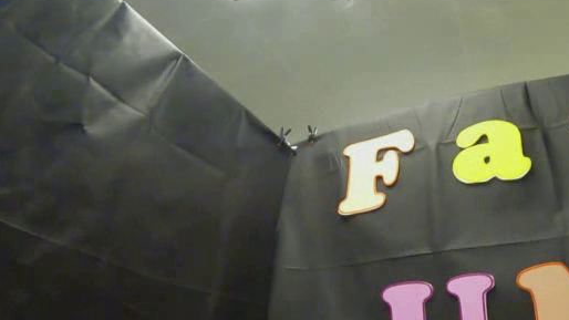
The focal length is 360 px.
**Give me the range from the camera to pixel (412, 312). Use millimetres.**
Roughly 752mm

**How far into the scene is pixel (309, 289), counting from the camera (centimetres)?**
Roughly 100.1cm

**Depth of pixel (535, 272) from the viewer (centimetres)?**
Roughly 58.8cm

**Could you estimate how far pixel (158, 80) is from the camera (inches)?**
Roughly 34.4in

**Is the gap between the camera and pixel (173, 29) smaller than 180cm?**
No

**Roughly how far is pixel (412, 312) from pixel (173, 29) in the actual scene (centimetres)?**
Roughly 258.0cm

